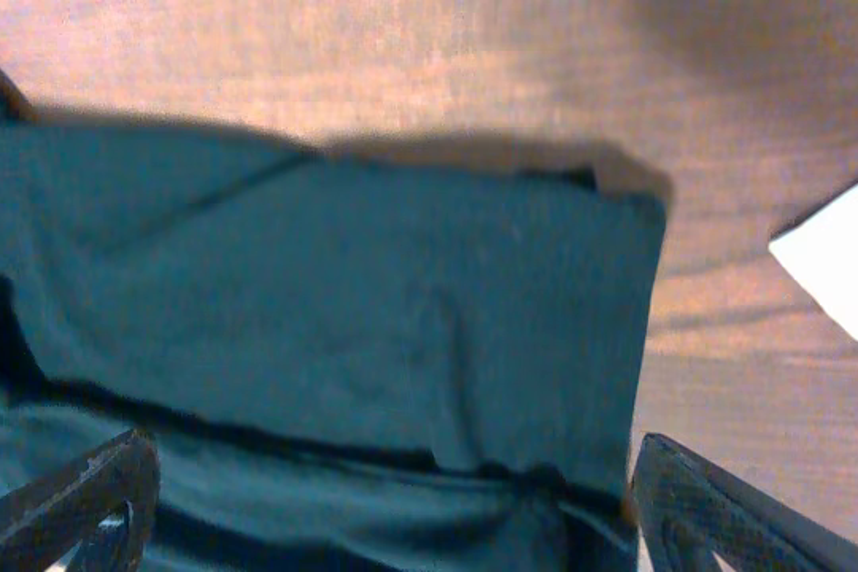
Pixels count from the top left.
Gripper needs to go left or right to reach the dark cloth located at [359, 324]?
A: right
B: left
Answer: B: left
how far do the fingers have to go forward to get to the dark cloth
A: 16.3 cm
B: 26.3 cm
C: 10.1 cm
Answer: A: 16.3 cm
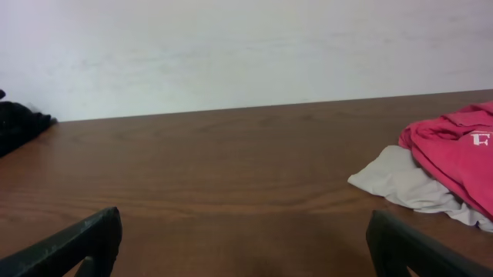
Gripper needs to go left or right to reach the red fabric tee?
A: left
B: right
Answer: B: right
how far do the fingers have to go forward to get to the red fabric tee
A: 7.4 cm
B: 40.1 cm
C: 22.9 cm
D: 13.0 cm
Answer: C: 22.9 cm
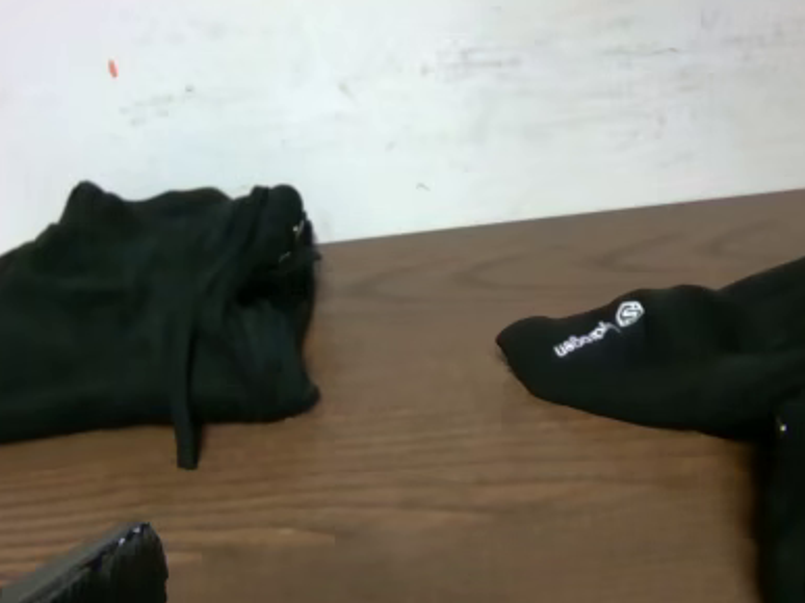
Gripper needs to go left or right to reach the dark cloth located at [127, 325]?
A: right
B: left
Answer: B: left
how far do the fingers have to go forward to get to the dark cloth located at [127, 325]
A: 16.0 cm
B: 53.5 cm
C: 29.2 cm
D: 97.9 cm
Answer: C: 29.2 cm
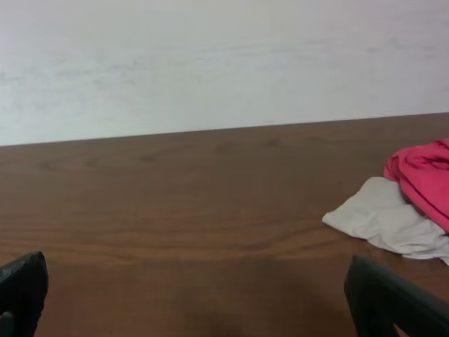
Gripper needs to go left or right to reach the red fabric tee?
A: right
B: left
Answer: A: right
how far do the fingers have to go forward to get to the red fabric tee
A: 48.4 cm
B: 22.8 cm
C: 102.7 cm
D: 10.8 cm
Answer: B: 22.8 cm
